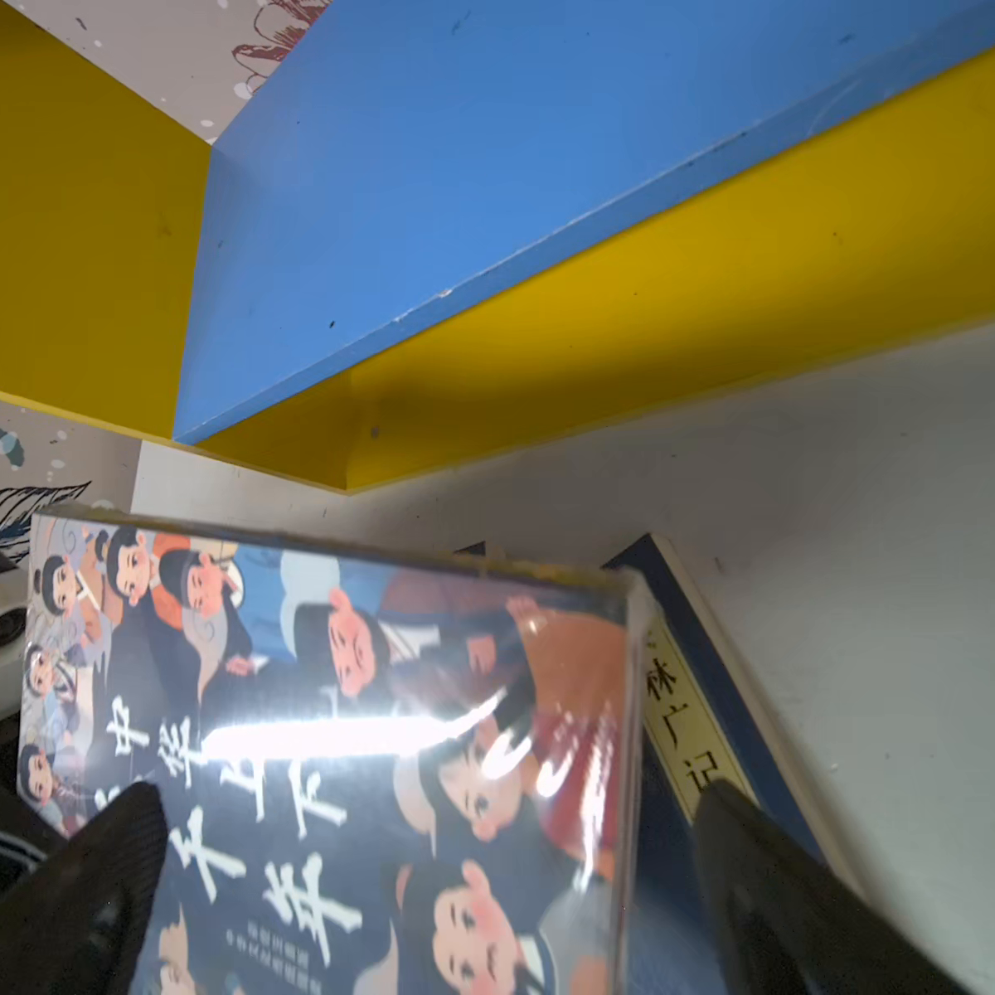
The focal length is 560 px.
The gap from the gripper tips to the cover near (x=326, y=689) is around 63 mm.
